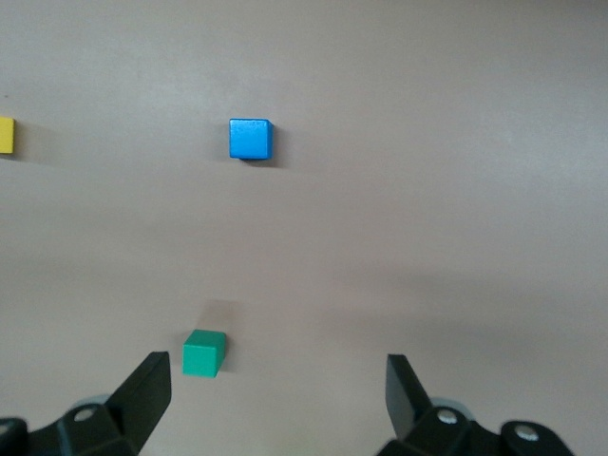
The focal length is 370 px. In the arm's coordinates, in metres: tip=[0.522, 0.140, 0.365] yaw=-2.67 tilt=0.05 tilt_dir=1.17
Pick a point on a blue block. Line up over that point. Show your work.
Blue block: pixel (250, 133)
Going straight down, the gripper lands at: (306, 232)
Error right in the image ≈ -0.070 m
Error up in the image ≈ 0.137 m
Image right, in the arm's axes = (cos(yaw), sin(yaw)) = (cos(-2.67), sin(-2.67)) = (-0.891, -0.454)
Image up, in the arm's axes = (-sin(yaw), cos(yaw)) = (0.454, -0.891)
Move = error right × image right + error up × image up = -0.070 × (-0.891, -0.454) + 0.137 × (0.454, -0.891) = (0.125, -0.090) m
Target = tip + move = (0.522, 0.140) + (0.125, -0.090) = (0.647, 0.050) m
Length of the move = √(0.125² + (-0.090)²) = 0.154 m
Lined up before the move (within 0.02 m)? 0.154 ≥ 0.02, so no
